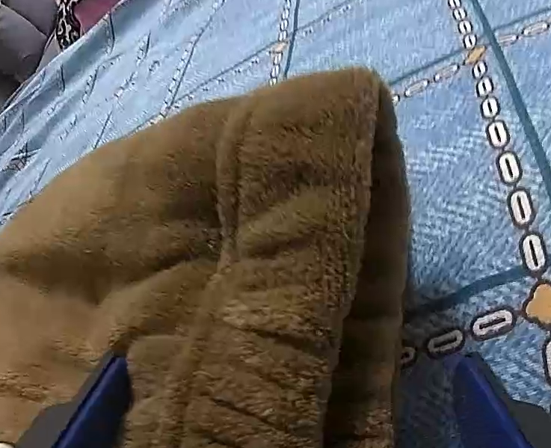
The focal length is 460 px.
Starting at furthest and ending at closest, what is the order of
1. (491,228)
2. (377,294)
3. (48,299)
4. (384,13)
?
(384,13), (48,299), (491,228), (377,294)

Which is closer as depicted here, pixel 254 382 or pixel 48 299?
pixel 254 382

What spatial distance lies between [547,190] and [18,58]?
1.688 m

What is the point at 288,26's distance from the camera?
33.9 cm

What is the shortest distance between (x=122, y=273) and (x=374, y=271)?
0.074 metres

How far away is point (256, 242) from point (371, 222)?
0.100 feet

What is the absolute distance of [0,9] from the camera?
1302 millimetres

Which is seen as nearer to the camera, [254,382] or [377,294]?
[254,382]

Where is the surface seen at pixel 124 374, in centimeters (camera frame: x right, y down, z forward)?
(-3.7, 3.6, 10.5)

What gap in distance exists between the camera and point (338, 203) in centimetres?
10.2

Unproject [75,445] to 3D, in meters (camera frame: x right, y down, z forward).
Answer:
(-0.040, 0.044, 0.079)

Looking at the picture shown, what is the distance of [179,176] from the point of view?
4.99 inches

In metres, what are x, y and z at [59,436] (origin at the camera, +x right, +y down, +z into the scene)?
(-0.043, 0.041, 0.077)

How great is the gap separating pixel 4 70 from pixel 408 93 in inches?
64.34

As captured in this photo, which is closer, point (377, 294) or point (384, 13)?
point (377, 294)

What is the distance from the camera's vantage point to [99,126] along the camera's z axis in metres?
0.510

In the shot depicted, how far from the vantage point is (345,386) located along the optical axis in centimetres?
10.3

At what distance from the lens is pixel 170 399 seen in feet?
0.307

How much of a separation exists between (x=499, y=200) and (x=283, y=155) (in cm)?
7.5

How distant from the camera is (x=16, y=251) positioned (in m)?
0.173

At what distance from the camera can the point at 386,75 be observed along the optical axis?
8.92 inches

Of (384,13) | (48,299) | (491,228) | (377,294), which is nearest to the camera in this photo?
(377,294)

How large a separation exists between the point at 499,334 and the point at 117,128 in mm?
433
